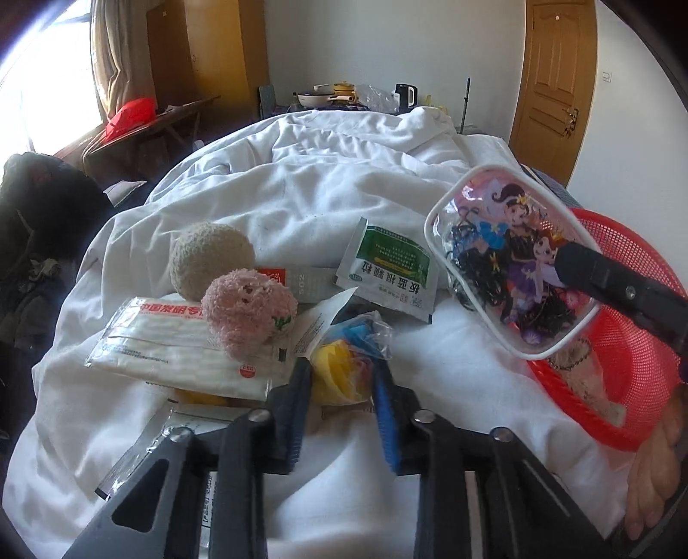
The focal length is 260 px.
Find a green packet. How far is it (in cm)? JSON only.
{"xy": [392, 272], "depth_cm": 19.8}
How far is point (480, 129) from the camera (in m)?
1.841
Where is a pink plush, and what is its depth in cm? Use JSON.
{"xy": [247, 307], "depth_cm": 12.3}
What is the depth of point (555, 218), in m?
0.087
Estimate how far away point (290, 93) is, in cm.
183.0
